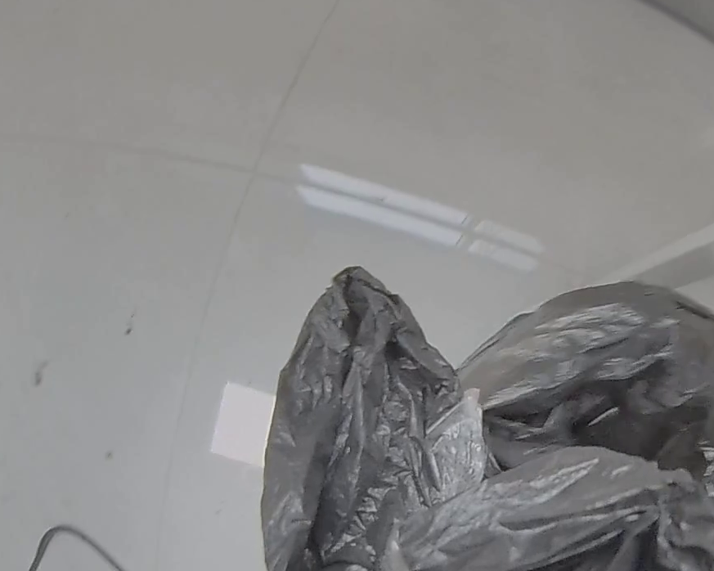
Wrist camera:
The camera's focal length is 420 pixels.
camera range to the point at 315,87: 47.8 cm.
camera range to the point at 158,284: 44.6 cm.
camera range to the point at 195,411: 41.6 cm.
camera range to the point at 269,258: 44.1 cm.
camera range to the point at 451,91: 46.7 cm.
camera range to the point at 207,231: 45.2 cm.
